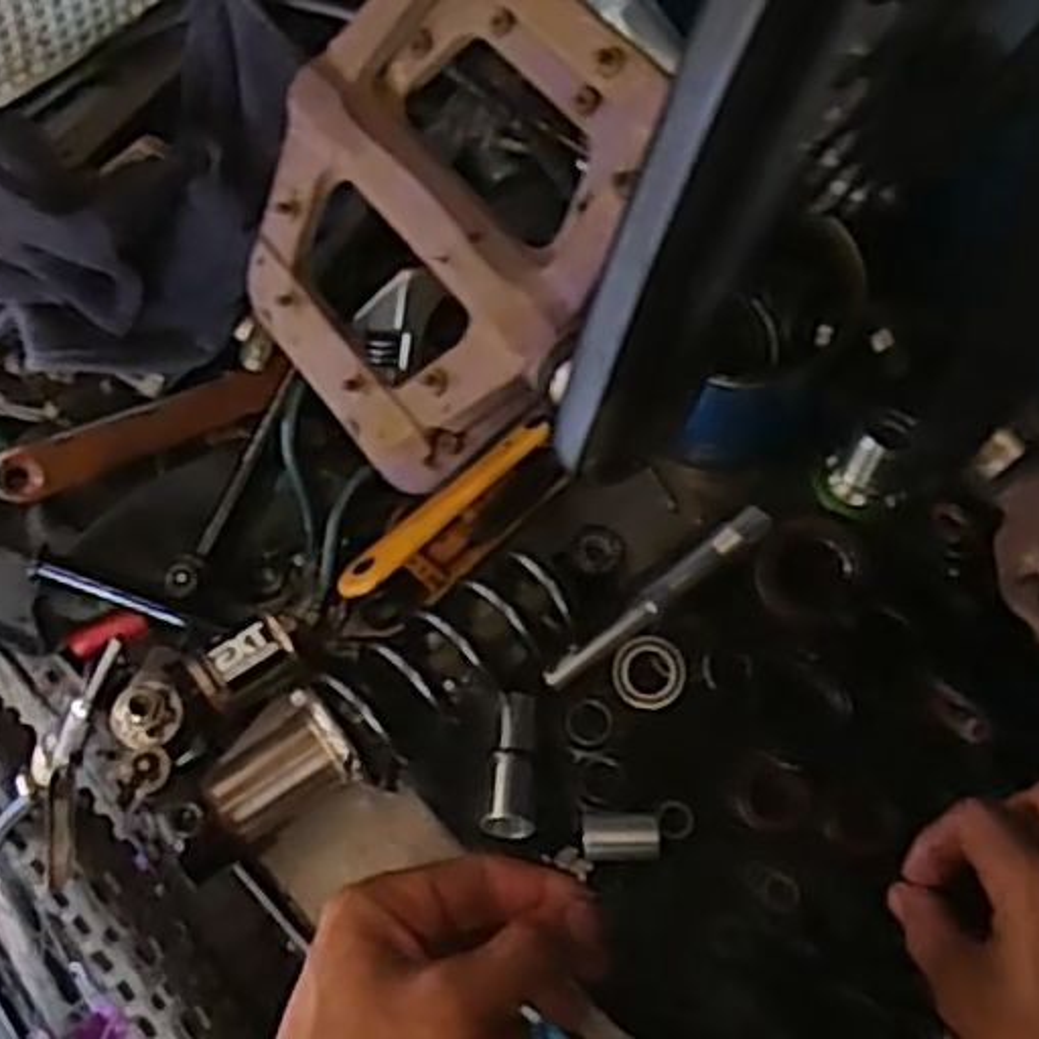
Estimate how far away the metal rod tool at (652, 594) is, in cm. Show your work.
Edge pixels: (548, 685), (764, 511)
Physical span across the view ≈ 12.8 cm
Apparent span = sqrt((764 - 548)^2 + (685 - 511)^2) = 277 px
Focal length ≈ 1230 px
Distance = focal length * physical span / apparent span = 1230 * 12.8 / 277 = 56.8 cm
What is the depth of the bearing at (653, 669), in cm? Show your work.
Edge pixels: (610, 673), (687, 673)
Physical span across the view ≈ 3.5 cm
Apparent span = 687 - 610 = 77 px
Distance = focal length * physical span / apparent span = 1230 * 3.5 / 77 = 55.9 cm
